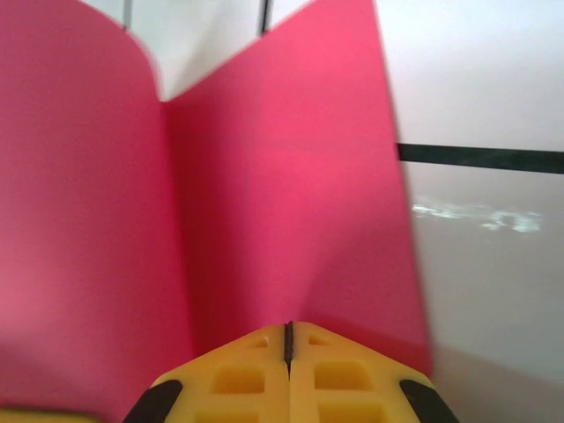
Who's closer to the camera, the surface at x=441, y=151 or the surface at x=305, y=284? surface at x=441, y=151
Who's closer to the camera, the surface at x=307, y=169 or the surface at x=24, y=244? surface at x=24, y=244
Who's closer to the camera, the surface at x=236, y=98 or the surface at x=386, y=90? surface at x=386, y=90
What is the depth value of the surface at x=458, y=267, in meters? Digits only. 0.074
